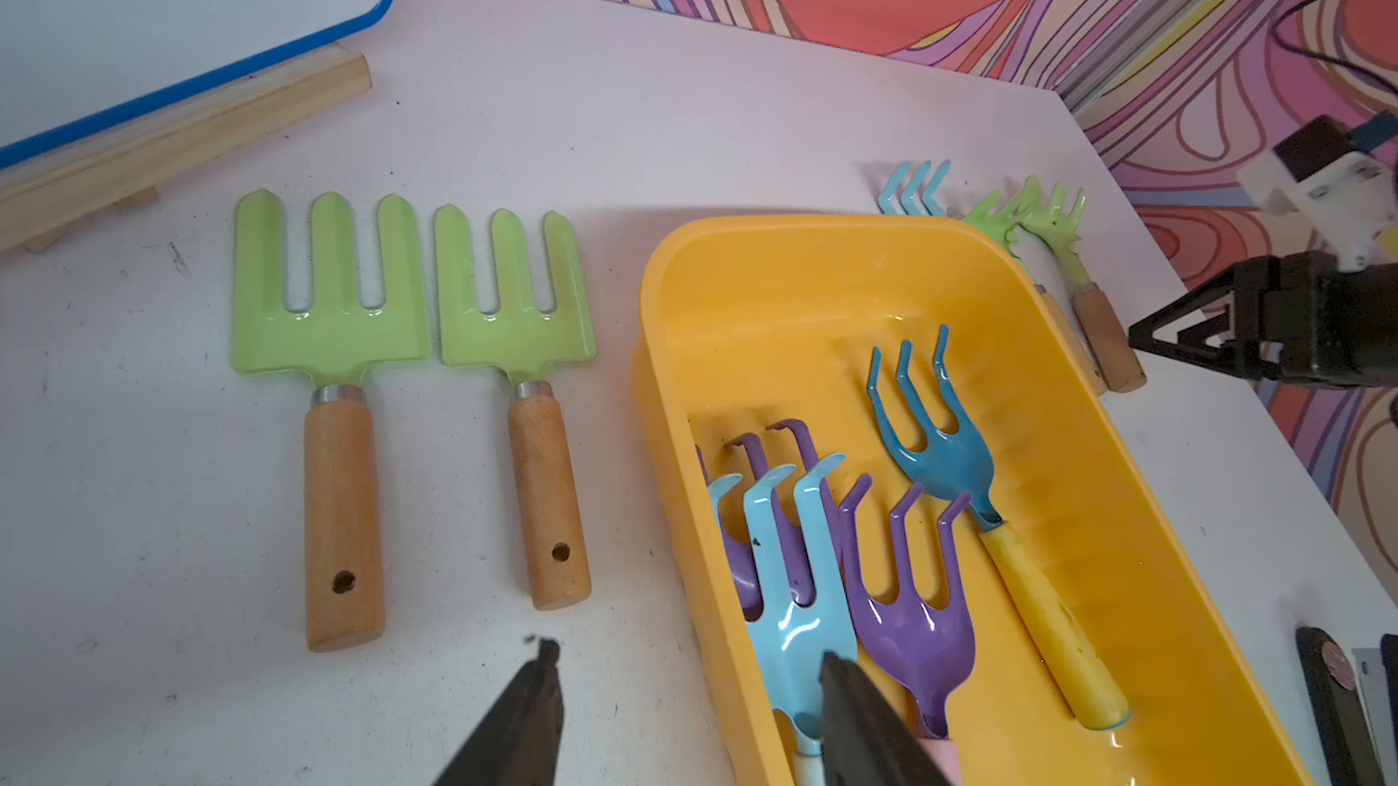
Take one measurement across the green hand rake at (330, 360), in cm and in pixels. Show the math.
Physical span ≈ 18.5 cm
Endpoints: (322, 650), (335, 193)
Span in pixels = √((335 - 322)² + (650 - 193)²) = 457 px
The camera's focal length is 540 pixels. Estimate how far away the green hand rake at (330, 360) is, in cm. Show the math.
Depth = focal length × physical span / span in pixels = 540 × 18.5 / 457 = 21.9 cm
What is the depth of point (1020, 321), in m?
0.320
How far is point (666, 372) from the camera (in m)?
0.199
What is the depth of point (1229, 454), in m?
0.450
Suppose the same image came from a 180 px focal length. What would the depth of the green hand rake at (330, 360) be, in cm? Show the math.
Depth = focal length × physical span / span in pixels = 180 × 18.5 / 457 = 7.3 cm
